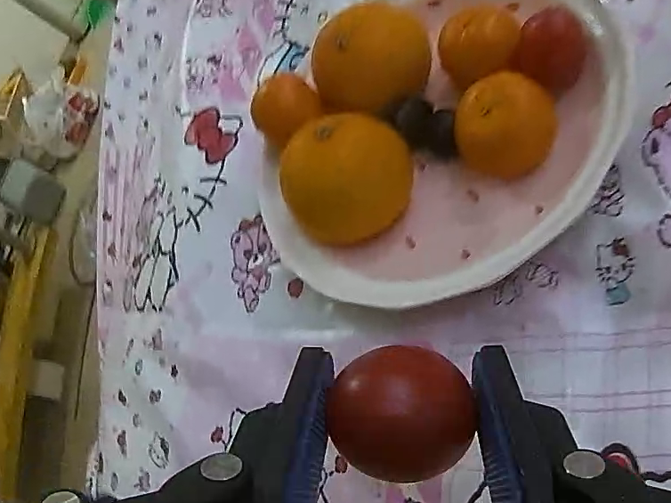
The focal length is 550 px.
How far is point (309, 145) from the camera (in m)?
0.237
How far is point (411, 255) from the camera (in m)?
0.248
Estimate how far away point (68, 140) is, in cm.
170.6
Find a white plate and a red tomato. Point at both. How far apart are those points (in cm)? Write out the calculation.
White plate: pixel (318, 264), depth: about 25.1 cm
Red tomato: pixel (550, 52), depth: about 22.3 cm
Offset in the image plane: about 13.8 cm
Depth offset = 25.1 - 22.3 = 2.8 cm
Distance = sqrt(offset in the image plane^2 + depth offset^2) = sqrt(13.8^2 + 2.8^2) = 14.1 cm
